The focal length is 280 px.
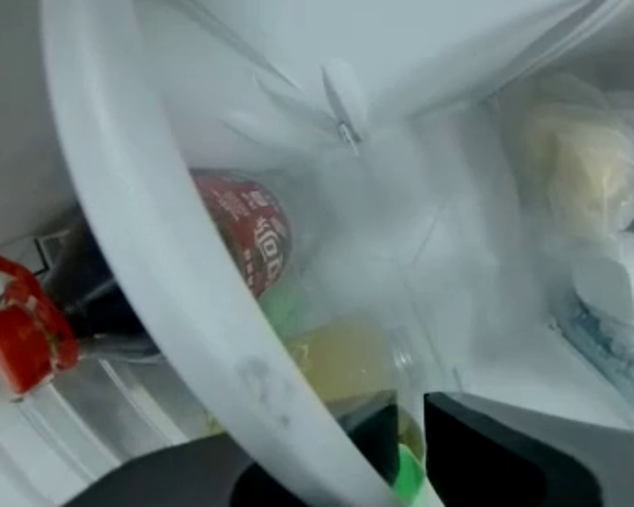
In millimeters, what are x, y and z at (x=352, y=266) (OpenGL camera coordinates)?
(50, -19, -410)

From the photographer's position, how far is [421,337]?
41.7 centimetres

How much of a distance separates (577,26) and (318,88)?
191 millimetres

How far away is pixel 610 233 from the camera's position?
169 mm

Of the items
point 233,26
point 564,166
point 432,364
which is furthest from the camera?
point 432,364

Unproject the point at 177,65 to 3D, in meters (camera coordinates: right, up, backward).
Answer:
(-0.056, 0.069, -0.097)

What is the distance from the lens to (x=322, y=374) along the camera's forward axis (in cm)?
18.1

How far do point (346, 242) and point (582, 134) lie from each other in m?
0.317

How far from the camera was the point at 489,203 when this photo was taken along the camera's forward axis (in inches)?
13.63

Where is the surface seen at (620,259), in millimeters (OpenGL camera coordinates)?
(269, -3, -158)

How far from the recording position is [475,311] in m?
0.390

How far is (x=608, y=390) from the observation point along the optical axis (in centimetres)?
20.1

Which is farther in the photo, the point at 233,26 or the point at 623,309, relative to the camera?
the point at 623,309

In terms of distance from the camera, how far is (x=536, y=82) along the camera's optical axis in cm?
24.3

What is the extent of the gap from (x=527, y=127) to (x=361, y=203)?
238 mm

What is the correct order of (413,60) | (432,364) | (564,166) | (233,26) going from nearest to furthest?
(233,26) < (413,60) < (564,166) < (432,364)

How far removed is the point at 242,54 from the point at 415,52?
0.360 ft

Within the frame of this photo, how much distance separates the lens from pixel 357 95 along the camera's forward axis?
7.85 inches

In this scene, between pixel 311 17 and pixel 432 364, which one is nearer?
pixel 311 17

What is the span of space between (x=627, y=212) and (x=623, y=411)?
0.240 m

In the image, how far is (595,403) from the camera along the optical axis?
0.204 m

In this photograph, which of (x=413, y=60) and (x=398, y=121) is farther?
(x=398, y=121)

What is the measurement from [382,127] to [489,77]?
0.493 ft
